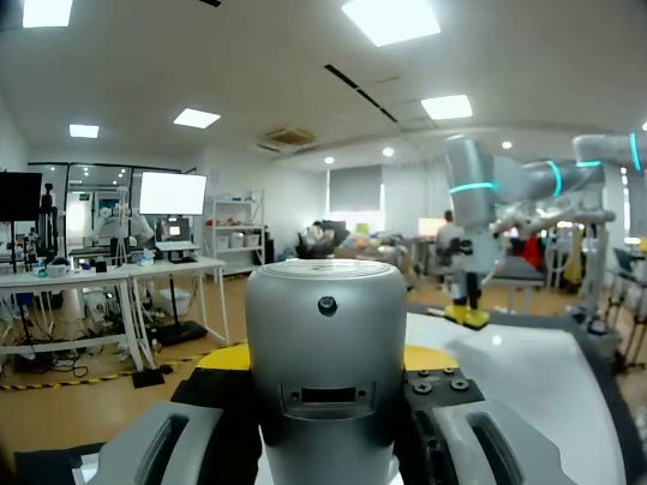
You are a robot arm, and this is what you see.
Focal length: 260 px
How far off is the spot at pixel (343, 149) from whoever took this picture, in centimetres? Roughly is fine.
461 centimetres
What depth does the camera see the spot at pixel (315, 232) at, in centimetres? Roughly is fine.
572 centimetres
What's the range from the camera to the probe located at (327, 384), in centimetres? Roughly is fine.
7 centimetres
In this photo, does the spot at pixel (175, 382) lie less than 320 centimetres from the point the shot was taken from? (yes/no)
yes
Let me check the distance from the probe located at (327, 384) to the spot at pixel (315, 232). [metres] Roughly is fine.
5.66 metres
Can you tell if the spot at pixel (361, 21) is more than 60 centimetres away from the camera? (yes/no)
yes
